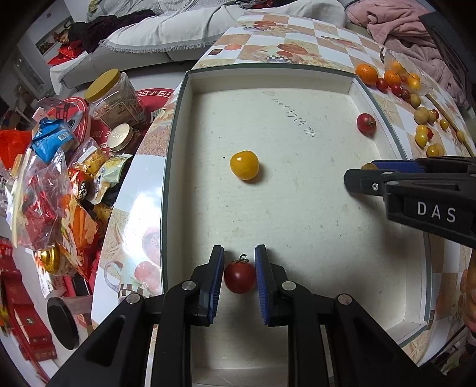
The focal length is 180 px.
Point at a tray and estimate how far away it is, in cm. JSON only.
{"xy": [334, 242], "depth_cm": 12.8}
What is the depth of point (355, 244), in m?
0.126
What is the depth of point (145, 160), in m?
0.168
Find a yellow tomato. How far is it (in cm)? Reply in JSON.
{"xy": [243, 163], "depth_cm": 13.2}
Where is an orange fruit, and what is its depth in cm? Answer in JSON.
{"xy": [367, 73], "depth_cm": 17.2}
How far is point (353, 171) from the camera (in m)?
0.123
